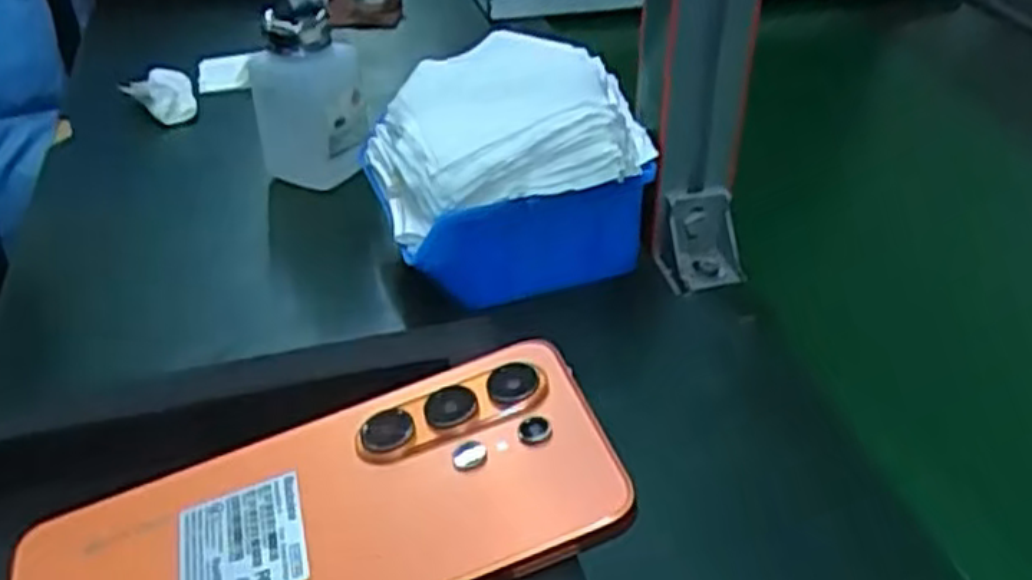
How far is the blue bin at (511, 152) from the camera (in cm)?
51.5
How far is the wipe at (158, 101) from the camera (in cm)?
71.9
